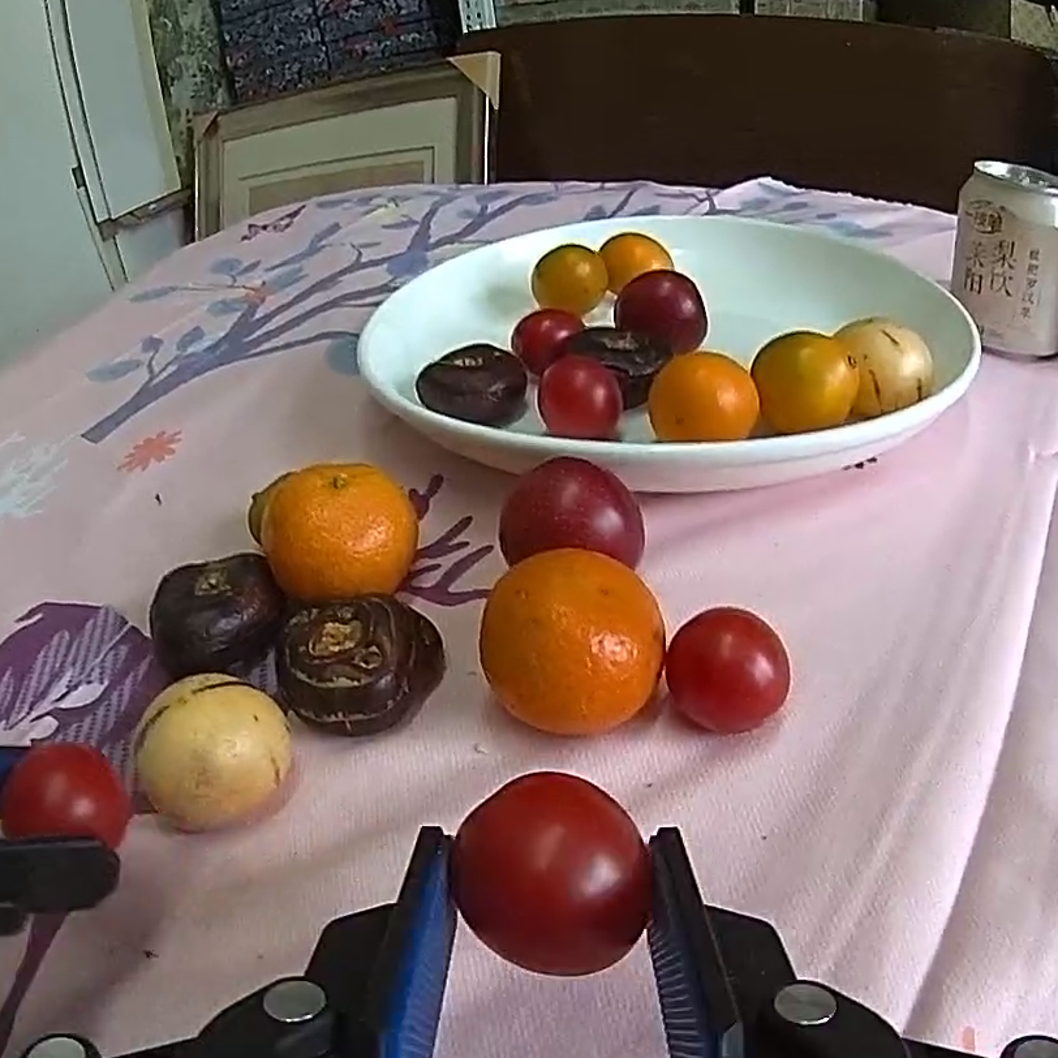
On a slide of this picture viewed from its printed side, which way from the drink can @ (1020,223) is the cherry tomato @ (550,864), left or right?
left
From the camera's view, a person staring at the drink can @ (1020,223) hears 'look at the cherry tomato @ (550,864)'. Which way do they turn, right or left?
left
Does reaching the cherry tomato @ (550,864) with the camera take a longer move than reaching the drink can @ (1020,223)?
no
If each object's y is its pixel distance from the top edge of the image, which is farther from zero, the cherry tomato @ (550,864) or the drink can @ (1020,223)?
the cherry tomato
